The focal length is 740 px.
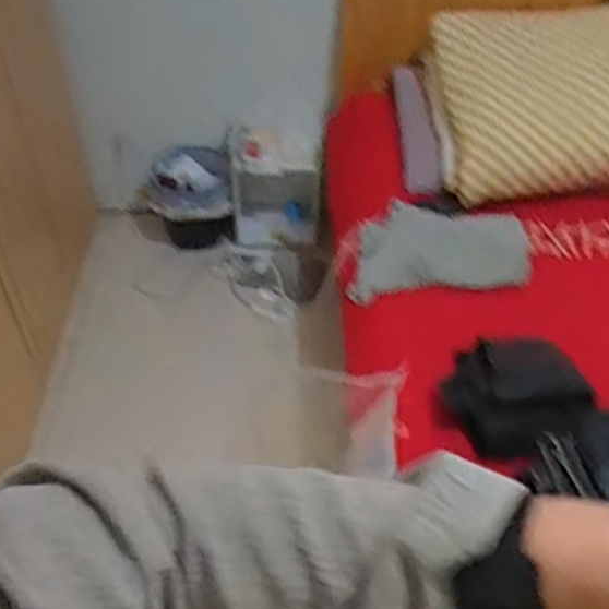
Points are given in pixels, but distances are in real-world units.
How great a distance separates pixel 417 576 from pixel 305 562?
0.169 ft

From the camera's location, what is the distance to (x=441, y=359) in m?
1.764

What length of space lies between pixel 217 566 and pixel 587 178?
6.049 ft

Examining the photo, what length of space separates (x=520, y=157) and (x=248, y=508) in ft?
5.882

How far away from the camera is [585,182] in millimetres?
1948

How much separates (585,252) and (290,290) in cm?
87.7

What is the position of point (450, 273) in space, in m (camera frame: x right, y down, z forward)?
(0.327, -0.070, 1.684)

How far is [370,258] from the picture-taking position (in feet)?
5.463

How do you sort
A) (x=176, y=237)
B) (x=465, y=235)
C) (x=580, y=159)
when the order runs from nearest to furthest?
(x=465, y=235), (x=580, y=159), (x=176, y=237)

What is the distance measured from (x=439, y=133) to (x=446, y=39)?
0.814ft

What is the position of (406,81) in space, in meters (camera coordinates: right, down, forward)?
(0.281, -0.615, 2.079)

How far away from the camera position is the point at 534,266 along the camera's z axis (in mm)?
1735

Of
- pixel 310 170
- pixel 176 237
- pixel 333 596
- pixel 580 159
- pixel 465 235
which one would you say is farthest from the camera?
pixel 310 170

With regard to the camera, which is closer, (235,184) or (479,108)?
(479,108)

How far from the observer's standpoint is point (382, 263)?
5.495 feet

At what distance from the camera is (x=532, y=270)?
5.589ft

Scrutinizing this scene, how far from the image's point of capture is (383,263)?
1.675 meters

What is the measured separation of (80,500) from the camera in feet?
1.126

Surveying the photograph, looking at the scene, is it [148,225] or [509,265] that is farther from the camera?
[148,225]

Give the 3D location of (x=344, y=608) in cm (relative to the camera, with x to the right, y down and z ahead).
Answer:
(1.8, 13.8, 33.4)

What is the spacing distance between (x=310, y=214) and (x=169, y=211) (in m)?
0.688

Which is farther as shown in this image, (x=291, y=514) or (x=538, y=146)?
(x=538, y=146)

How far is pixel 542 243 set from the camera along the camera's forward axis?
1.829 meters
